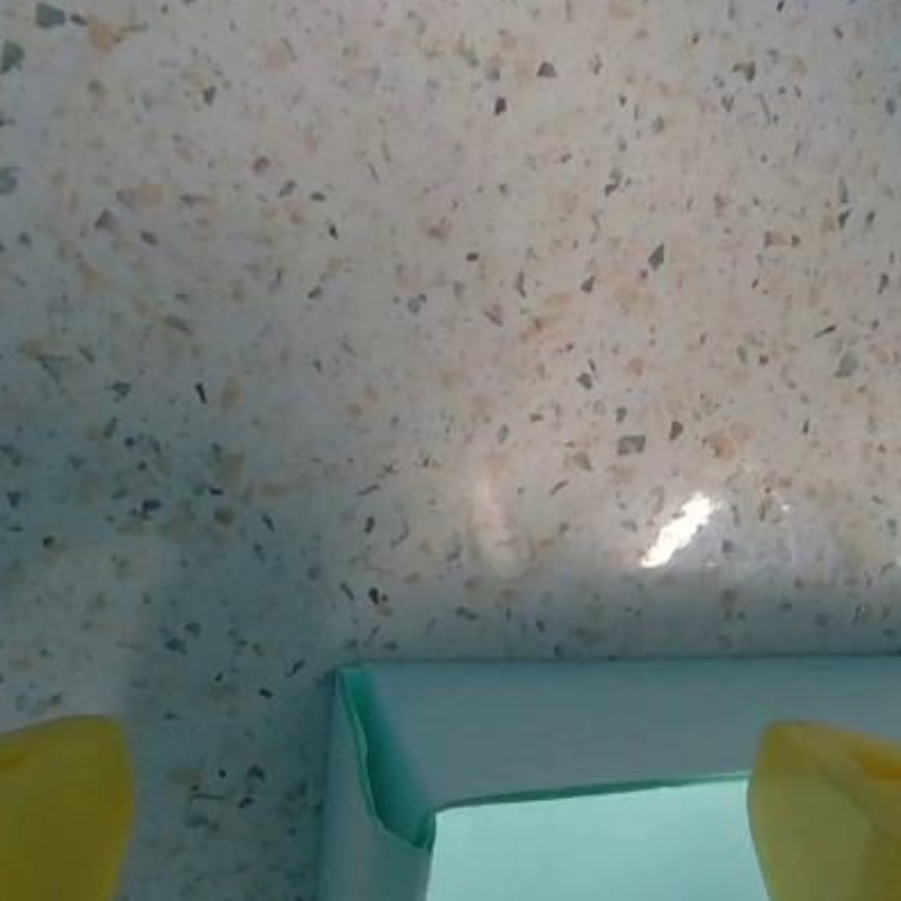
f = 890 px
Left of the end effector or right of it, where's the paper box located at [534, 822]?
right
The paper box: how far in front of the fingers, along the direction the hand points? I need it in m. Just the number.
0.030
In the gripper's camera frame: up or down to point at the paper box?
down
